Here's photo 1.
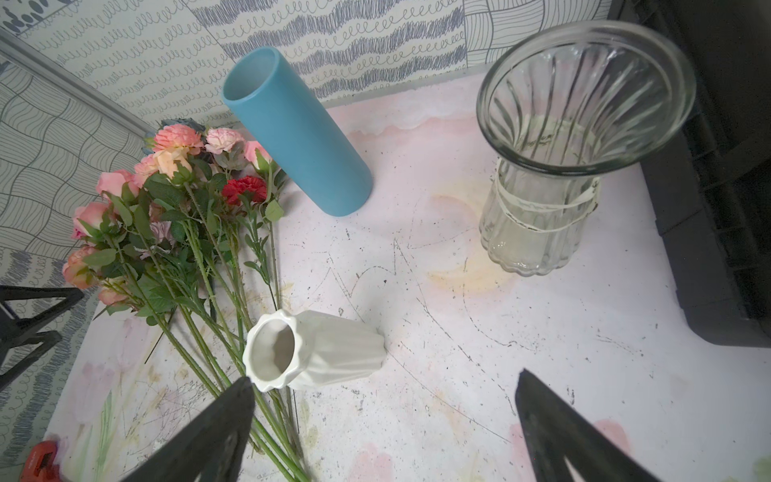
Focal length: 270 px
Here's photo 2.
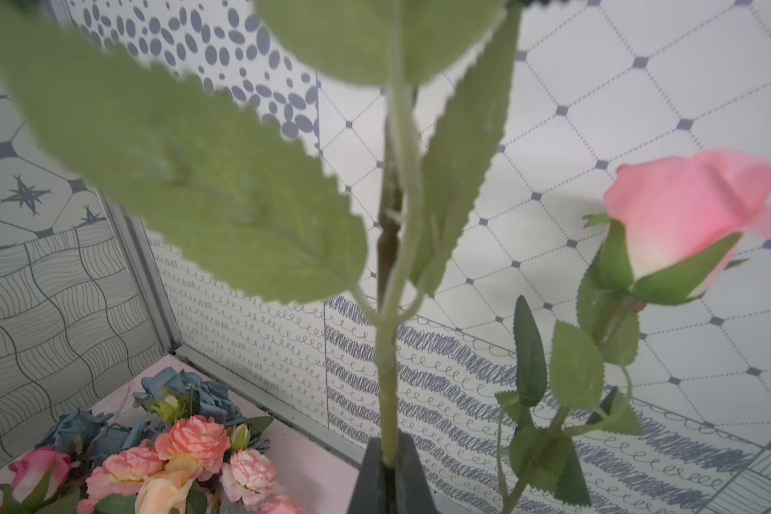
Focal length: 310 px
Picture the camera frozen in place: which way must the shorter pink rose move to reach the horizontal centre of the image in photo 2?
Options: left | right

right

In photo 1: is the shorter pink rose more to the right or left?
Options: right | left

left

